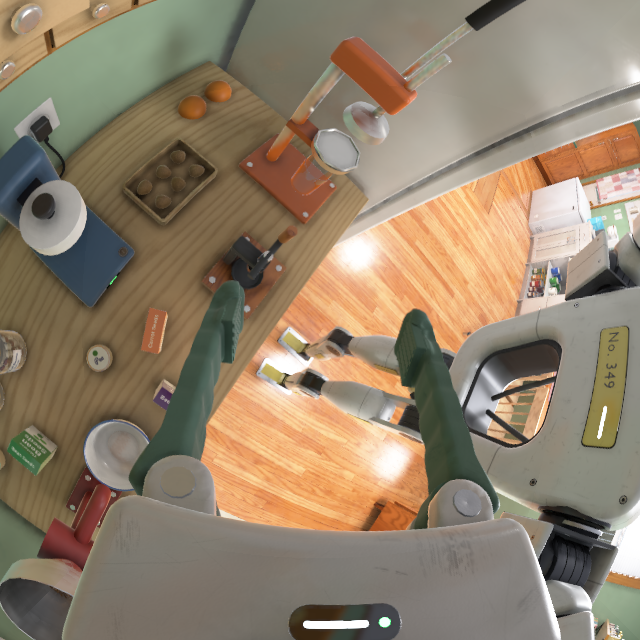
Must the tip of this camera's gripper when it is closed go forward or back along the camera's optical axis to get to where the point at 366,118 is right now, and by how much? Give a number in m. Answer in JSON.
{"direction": "forward", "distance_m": 0.234}

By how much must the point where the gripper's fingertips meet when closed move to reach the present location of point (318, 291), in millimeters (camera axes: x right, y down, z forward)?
(-10, -163, 1553)

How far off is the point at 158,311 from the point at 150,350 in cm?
6.4

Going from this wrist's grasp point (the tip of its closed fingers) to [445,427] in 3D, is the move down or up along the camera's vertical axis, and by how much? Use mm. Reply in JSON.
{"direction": "down", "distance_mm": 38}

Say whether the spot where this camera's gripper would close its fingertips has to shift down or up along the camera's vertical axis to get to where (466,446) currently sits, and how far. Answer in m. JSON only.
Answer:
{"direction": "down", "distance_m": 0.043}

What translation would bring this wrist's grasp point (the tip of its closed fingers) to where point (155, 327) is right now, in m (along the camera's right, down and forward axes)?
(-0.265, 0.012, 0.260)

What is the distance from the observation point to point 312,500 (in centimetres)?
162.9

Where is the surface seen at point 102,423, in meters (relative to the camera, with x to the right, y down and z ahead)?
(-0.374, 0.178, 0.407)

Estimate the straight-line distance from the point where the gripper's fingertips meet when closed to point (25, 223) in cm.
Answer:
37.9

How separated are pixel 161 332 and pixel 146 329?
0.084 feet

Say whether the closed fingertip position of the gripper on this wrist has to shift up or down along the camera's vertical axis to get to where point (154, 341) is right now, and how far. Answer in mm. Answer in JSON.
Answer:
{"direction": "down", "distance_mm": 34}

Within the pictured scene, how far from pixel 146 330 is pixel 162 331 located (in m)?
0.027

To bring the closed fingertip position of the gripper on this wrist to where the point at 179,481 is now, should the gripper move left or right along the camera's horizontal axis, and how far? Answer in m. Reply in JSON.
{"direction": "left", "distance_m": 0.036}

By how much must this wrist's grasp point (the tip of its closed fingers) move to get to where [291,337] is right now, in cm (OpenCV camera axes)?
(-15.3, 9.2, 142.6)

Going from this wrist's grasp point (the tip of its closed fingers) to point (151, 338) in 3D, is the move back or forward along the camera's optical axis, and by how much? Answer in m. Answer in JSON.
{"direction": "forward", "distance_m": 0.256}

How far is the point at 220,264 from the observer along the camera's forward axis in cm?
57.2

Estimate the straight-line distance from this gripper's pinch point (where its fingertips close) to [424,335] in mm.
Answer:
59

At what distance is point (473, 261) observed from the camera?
2.499 meters

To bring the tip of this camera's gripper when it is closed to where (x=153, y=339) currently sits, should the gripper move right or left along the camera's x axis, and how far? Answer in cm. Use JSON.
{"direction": "left", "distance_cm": 26.8}

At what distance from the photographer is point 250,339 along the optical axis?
2.007 ft
